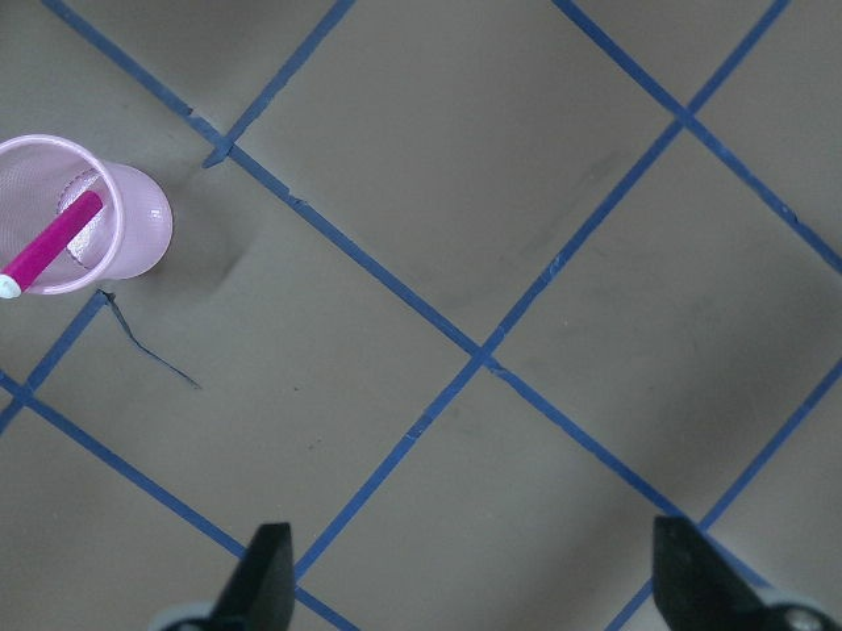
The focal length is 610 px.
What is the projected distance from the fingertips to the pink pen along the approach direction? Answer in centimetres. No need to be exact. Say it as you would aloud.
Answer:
Nineteen centimetres
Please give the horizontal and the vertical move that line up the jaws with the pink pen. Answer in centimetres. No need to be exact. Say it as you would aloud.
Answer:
Twenty-four centimetres to the left / six centimetres up
